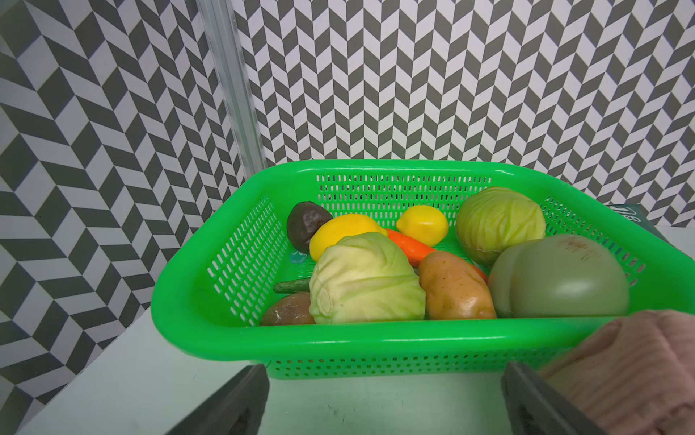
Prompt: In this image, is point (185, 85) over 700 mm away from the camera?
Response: No.

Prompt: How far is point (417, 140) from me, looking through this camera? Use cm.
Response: 41.8 cm.

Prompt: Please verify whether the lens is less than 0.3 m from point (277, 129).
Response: No.

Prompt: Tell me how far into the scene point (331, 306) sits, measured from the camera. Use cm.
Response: 17.2 cm.

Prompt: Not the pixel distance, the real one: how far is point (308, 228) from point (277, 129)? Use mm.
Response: 226 mm.

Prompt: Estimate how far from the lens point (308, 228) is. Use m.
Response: 0.303 m.

